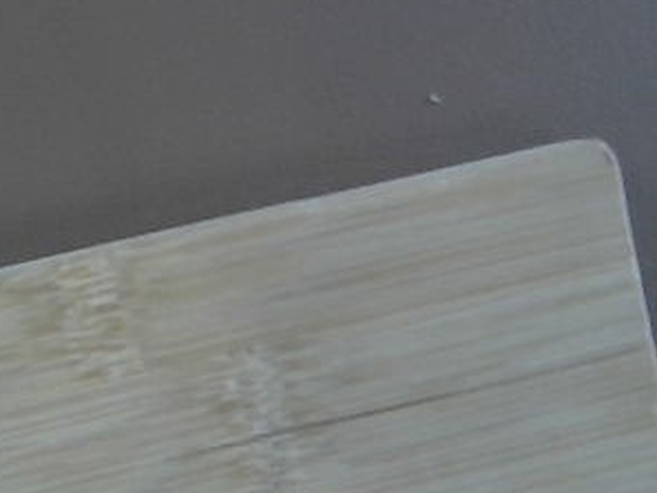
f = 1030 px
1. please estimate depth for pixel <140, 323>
Along the camera's viewing axis, pixel <140, 323> is 15.6 cm out.
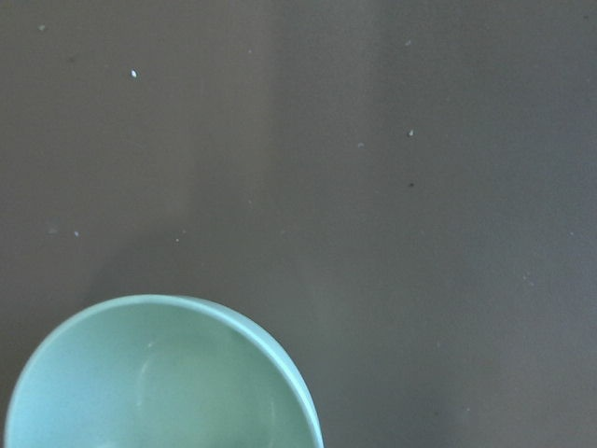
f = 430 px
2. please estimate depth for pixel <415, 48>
Along the camera's viewing axis, pixel <415, 48> is 20.3 cm out.
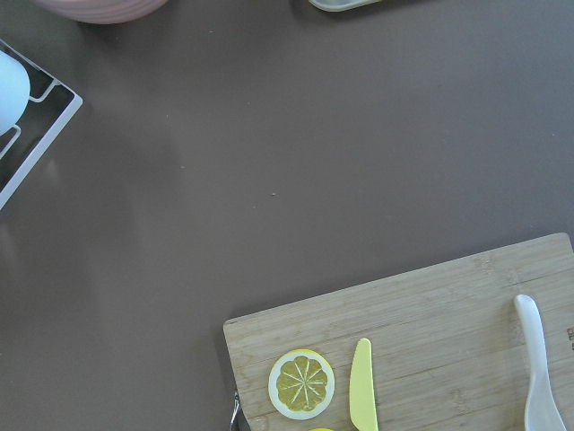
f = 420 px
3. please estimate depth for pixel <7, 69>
Along the camera's viewing axis, pixel <7, 69> is 30.9 cm out.
